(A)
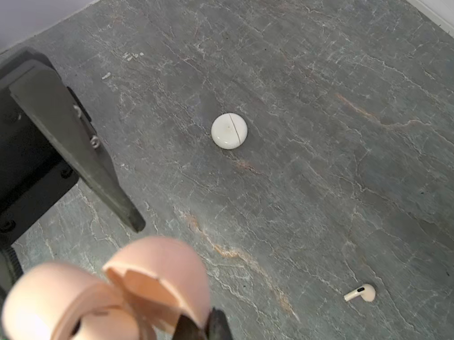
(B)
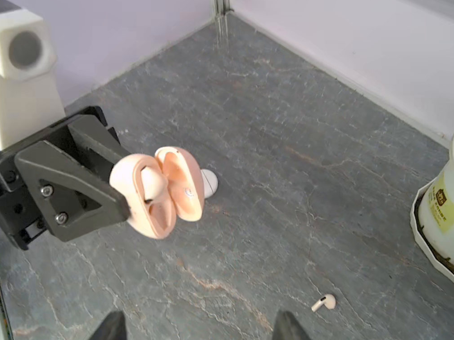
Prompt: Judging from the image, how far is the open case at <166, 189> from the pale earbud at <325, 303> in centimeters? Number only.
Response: 32.6

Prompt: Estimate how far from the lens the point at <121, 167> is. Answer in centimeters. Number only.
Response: 16.1

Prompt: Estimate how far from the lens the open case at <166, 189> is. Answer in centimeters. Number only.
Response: 17.9

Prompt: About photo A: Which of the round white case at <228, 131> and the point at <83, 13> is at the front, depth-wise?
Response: round white case at <228, 131>

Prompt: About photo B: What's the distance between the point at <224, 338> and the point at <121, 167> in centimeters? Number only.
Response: 32.4

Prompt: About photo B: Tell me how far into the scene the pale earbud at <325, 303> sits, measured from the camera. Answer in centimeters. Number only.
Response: 41.8

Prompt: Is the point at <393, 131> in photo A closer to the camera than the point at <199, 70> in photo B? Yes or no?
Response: Yes.

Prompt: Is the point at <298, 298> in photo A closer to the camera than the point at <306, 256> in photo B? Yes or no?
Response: Yes.

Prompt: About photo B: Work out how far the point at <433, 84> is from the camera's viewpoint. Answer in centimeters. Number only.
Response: 53.8

